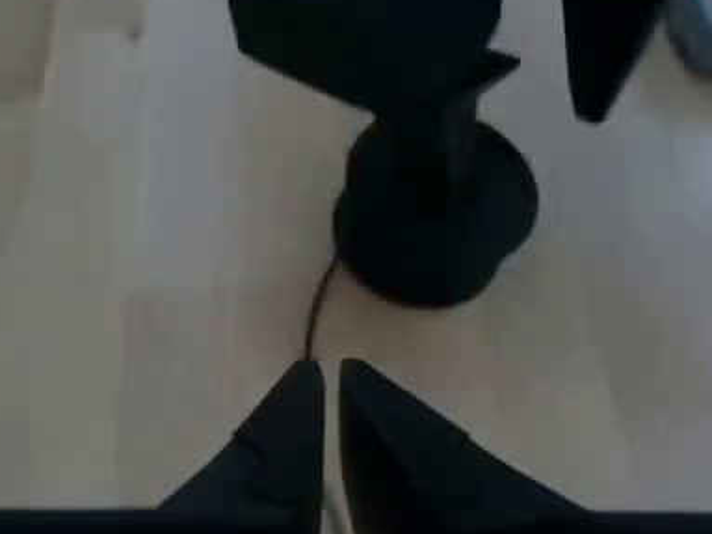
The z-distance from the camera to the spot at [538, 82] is 11.8 in.
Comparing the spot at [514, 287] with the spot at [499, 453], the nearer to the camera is the spot at [499, 453].
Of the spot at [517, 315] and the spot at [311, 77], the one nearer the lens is the spot at [311, 77].
